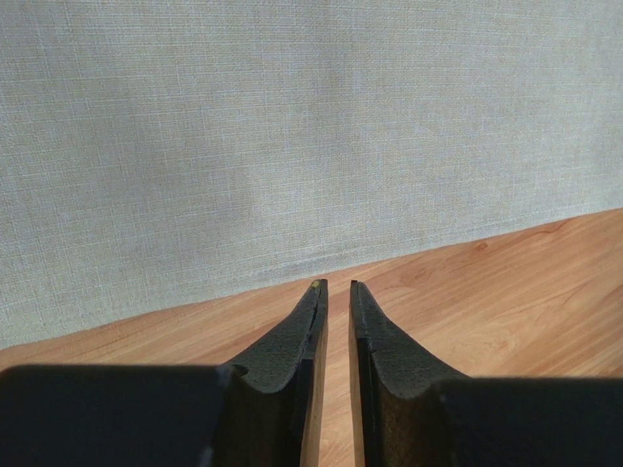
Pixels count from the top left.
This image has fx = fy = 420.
depth at point [493, 91] (centimetres): 22.6
point [32, 178] distance to camera (centimetres): 17.4
camera range to point [335, 35] (centimetres): 19.1
true distance point [133, 179] to point [493, 91] (centimetres): 18.9
point [354, 250] distance to camera (centimetres): 23.3
